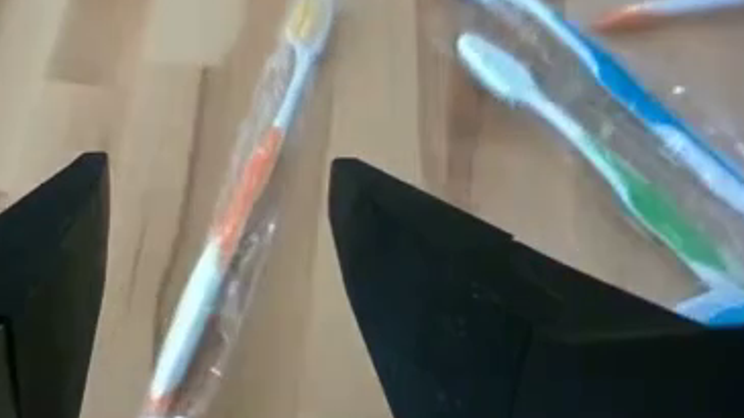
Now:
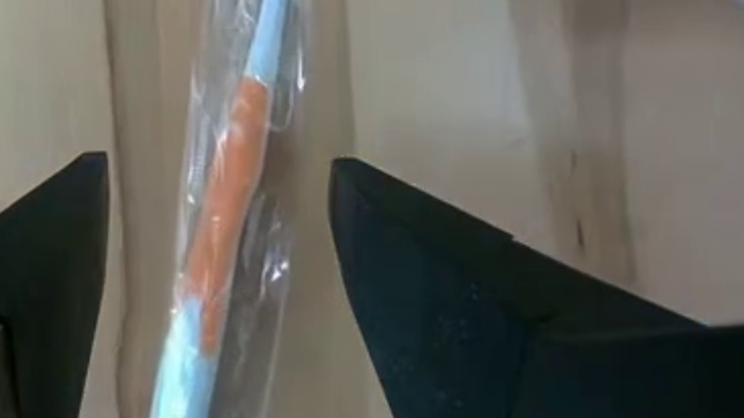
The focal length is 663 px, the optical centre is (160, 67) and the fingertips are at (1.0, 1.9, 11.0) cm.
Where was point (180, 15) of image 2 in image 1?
[241, 95]
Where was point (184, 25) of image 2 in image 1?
[243, 99]
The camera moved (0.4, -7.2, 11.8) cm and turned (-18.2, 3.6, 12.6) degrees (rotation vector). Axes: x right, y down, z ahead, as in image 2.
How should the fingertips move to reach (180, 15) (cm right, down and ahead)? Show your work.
Match in image 1: (241, 95)
Lens distortion: small
Corrected for the turn = (241, 95) rotated by (18.2, -3.6, -12.6) degrees = (182, -133)
Disparity in y = -133 - 15 = -148 px
Pixels from centre = -133 - 67 = -200 px
Depth = (focal length × move down - pixels from centre × move ahead) / disparity = (663 × (-7.2) - (-200) × 11.8) / (-148) = (-4773.6 - (-2360)) / (-148) = -2413.6 / (-148) = 16.3 cm
Right of the camera = (x - centre x) × depth / focal length = (180 - 160) × 16.3 / 663 = 0.5 cm
Down from the camera = (y - centre y) × depth / focal length = (15 - 67) × 16.3 / 663 = -1.3 cm
Offset = (right, down, depth) - fingertips = (0.5, -1.3, 16.3) - (1.0, 1.9, 11.0) = (-0.5, -3.2, 5.3) cm
Between the fingers? no
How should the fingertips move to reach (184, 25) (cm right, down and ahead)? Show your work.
Match in image 1: (243, 99)
Lens distortion: small
Corrected for the turn = (243, 99) rotated by (18.2, -3.6, -12.6) degrees = (185, -129)
Disparity in y = -129 - 25 = -154 px
Pixels from centre = -129 - 67 = -196 px
Depth = (focal length × move down - pixels from centre × move ahead) / disparity = (663 × (-7.2) - (-196) × 11.8) / (-154) = (-4773.6 - (-2312.8)) / (-154) = -2460.8 / (-154) = 16.0 cm
Right of the camera = (x - centre x) × depth / focal length = (184 - 160) × 16.0 / 663 = 0.6 cm
Down from the camera = (y - centre y) × depth / focal length = (25 - 67) × 16.0 / 663 = -1.0 cm
Offset = (right, down, depth) - fingertips = (0.6, -1.0, 16.0) - (1.0, 1.9, 11.0) = (-0.4, -2.9, 5.0) cm
Between the fingers? no
